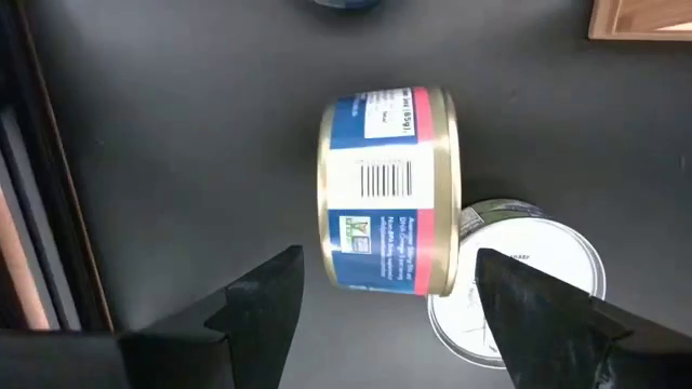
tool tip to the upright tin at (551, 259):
4.2 inches
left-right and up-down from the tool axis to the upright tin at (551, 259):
right 3.5 inches / down 1.2 inches
